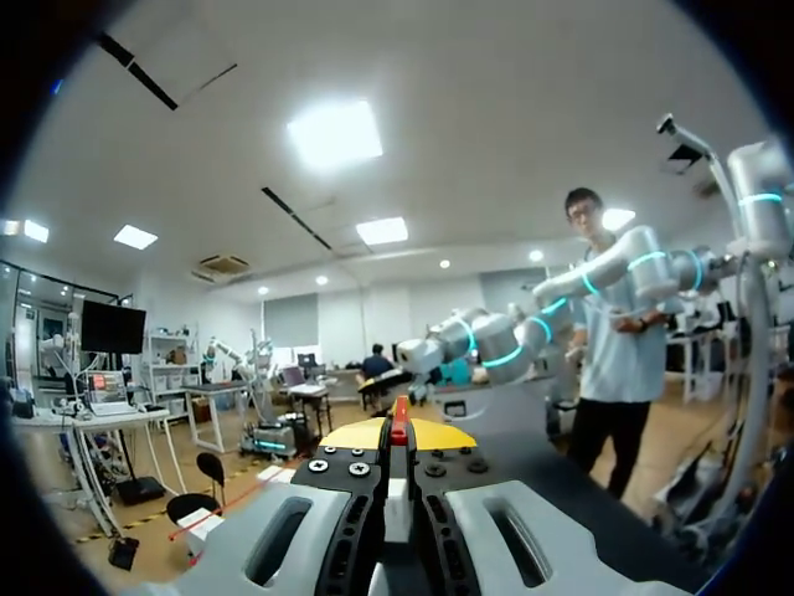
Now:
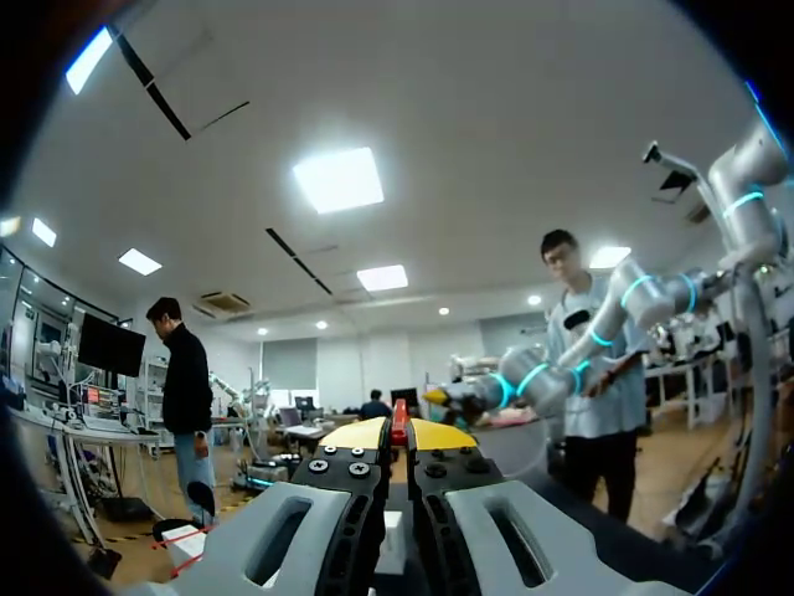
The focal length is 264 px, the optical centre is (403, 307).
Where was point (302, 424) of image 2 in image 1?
[305, 382]
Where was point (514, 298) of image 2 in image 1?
[515, 253]
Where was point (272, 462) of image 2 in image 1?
[277, 423]
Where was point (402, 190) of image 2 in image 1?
[401, 143]
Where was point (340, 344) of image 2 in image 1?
[341, 299]
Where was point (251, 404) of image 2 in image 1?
[254, 365]
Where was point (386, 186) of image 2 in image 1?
[385, 139]
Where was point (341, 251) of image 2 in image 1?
[339, 206]
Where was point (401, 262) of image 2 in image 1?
[401, 215]
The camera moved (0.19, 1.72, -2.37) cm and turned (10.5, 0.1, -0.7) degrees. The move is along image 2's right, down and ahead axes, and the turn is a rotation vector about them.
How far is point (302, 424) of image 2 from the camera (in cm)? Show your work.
Same point in image 1: (305, 382)
Lens distortion: too large to triangulate
Depth by eye ≈ 248.6 cm
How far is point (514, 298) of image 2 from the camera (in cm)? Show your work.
Same point in image 1: (515, 253)
Lens distortion: too large to triangulate
Depth by eye ≈ 445.3 cm
